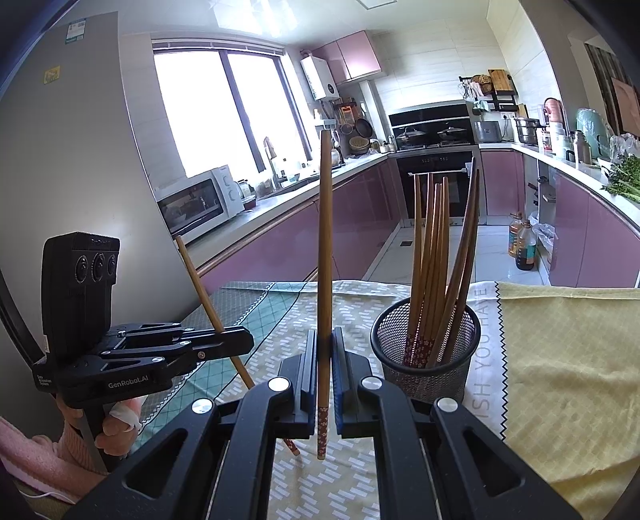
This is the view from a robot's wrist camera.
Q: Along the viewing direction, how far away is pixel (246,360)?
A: 34.6 centimeters
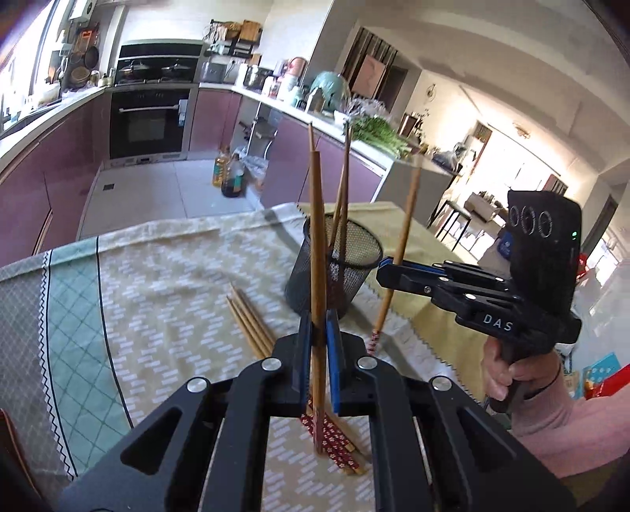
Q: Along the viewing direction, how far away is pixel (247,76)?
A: 164.0 centimeters
